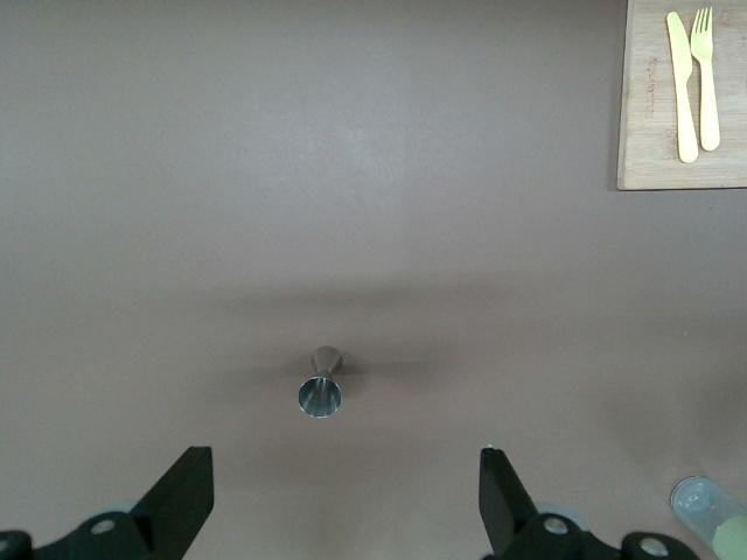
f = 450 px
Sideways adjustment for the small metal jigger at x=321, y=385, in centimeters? For the fingers to line up with the small metal jigger at x=321, y=385, the hand should shift 5.2 centimeters to the left.
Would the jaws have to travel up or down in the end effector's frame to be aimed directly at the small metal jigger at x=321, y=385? In the end effector's frame, pointing straight at the small metal jigger at x=321, y=385 requires the gripper to move down.
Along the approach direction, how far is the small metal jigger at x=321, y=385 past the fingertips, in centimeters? The small metal jigger at x=321, y=385 lies ahead of the gripper tips, along the gripper axis, by 32.3 centimeters.
